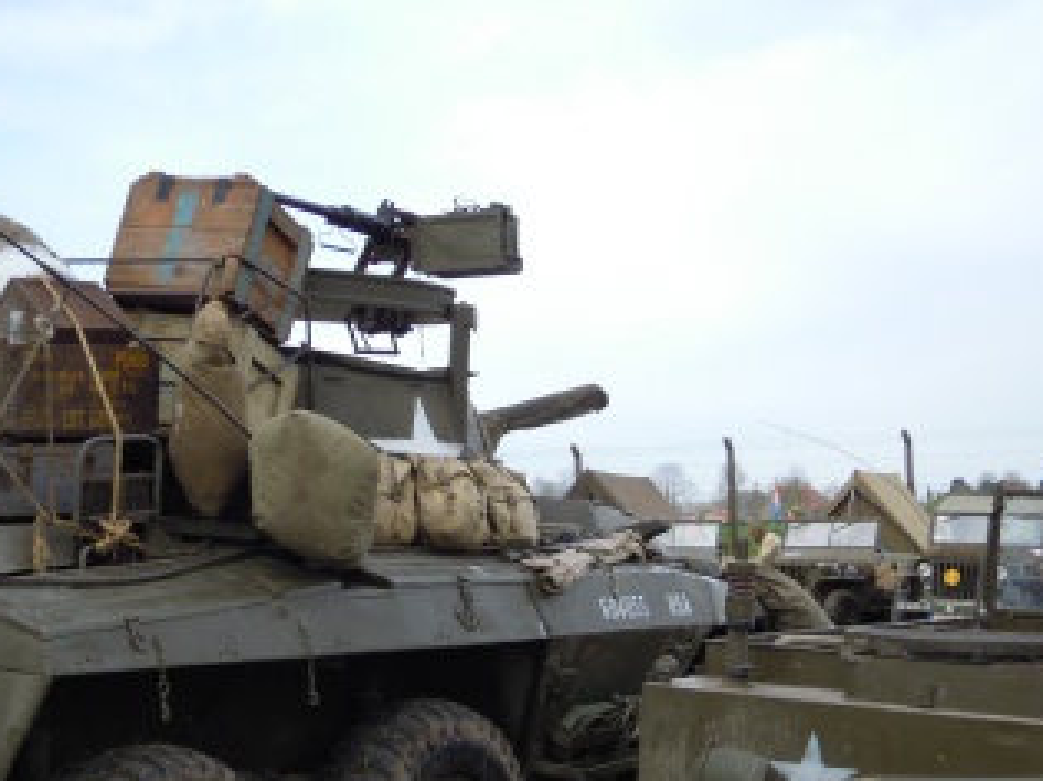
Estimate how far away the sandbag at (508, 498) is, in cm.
678.9
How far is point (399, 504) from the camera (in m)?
6.359
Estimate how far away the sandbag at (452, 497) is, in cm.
652.3
